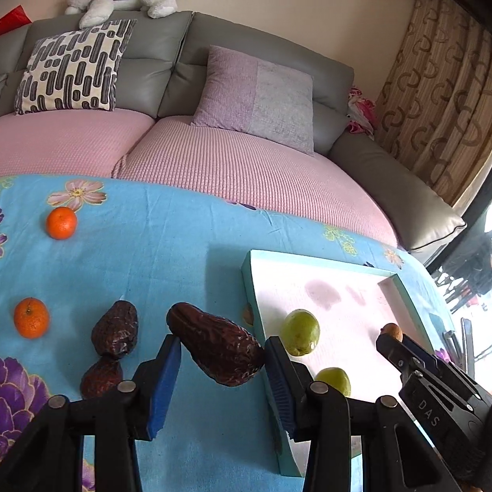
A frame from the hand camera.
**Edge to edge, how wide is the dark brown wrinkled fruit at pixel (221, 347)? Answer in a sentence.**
The span of the dark brown wrinkled fruit at pixel (221, 347) from edge to edge is 2.6 cm.

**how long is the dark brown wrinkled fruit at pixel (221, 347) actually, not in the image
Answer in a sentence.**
At its longest, the dark brown wrinkled fruit at pixel (221, 347) measures roughly 5.1 cm.

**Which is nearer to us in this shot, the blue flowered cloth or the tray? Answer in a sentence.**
Comparing the blue flowered cloth with the tray, the nearer to the camera is the blue flowered cloth.

